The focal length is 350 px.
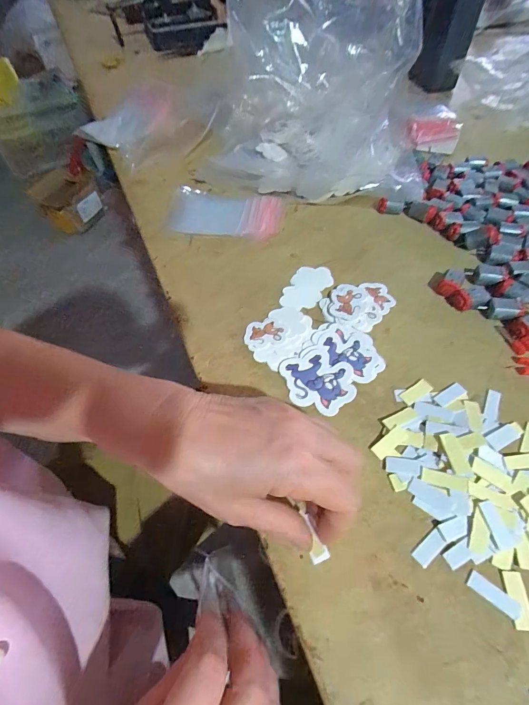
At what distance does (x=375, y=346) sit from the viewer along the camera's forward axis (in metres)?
0.31

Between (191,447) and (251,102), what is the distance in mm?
560

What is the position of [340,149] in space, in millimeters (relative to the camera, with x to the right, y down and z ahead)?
(100, -267, 455)

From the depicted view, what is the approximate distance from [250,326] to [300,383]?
0.248ft

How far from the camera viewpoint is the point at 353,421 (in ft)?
0.90

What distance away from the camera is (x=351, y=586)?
8.39 inches

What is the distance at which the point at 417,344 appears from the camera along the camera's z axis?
0.31m

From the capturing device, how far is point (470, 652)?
19.3cm

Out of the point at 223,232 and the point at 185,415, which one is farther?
the point at 223,232

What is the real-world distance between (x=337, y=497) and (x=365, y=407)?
0.10 meters

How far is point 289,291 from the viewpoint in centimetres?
35.0

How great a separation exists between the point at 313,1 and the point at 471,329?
1.630ft

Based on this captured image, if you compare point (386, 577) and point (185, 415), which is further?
point (386, 577)

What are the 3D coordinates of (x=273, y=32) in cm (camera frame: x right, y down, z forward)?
(1.1, -40.9, 44.2)

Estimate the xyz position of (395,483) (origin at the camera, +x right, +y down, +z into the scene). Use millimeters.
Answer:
(92, 92, 243)

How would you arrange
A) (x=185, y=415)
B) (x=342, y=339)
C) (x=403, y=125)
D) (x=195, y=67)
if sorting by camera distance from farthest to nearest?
(x=195, y=67) > (x=403, y=125) > (x=342, y=339) > (x=185, y=415)

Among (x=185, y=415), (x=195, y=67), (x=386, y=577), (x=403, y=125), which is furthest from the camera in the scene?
(x=195, y=67)

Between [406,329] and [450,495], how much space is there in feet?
0.49

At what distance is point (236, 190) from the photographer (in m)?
0.46

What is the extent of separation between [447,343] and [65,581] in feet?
1.19

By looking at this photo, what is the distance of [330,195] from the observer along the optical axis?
42.7 cm

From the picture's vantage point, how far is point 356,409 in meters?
0.28
